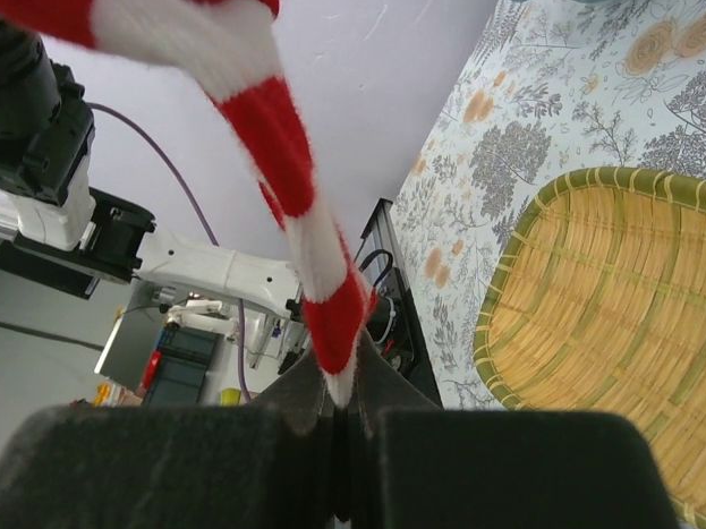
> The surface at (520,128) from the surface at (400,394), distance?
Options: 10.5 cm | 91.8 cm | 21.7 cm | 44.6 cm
44.6 cm
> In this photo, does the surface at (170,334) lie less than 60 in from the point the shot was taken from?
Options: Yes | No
No
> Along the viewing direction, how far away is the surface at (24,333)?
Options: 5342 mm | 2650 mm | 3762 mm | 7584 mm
2650 mm
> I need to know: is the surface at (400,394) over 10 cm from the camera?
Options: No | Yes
No
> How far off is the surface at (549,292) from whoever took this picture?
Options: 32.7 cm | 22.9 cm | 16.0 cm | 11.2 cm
32.7 cm
